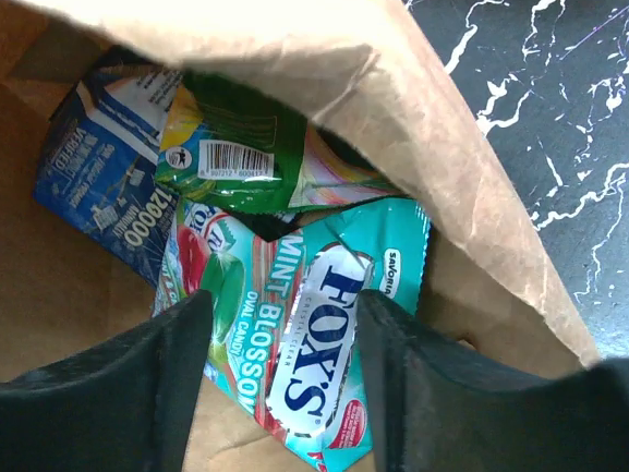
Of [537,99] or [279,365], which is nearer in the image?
[279,365]

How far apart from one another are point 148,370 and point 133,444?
14 mm

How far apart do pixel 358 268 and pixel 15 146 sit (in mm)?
229

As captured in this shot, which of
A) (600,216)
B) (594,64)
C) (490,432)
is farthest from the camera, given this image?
(594,64)

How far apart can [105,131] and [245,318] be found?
15.1 centimetres

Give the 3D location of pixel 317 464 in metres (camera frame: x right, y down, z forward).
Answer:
(0.002, 0.106, 0.194)

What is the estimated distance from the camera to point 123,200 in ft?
0.902

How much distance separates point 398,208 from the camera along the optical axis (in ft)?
0.637

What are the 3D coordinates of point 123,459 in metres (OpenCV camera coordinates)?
(-0.033, 0.038, 0.071)

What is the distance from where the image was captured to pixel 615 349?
17.4 centimetres

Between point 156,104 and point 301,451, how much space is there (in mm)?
208

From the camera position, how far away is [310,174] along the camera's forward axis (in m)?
0.200

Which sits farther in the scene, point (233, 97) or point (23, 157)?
point (23, 157)

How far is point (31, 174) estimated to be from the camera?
26.8cm

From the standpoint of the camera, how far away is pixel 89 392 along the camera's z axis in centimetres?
6.2

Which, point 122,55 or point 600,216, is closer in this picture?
point 600,216

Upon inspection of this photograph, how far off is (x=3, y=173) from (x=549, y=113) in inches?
12.17

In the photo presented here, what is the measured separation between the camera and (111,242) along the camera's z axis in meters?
0.279

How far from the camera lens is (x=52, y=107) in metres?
0.288

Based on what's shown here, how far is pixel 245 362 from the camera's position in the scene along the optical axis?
20.2cm

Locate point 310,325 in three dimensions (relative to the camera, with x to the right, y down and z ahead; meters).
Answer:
(-0.002, 0.042, 0.198)

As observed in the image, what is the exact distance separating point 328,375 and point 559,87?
0.630 feet

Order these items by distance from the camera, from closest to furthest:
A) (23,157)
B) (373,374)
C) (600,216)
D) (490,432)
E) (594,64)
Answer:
(490,432) < (373,374) < (600,216) < (594,64) < (23,157)
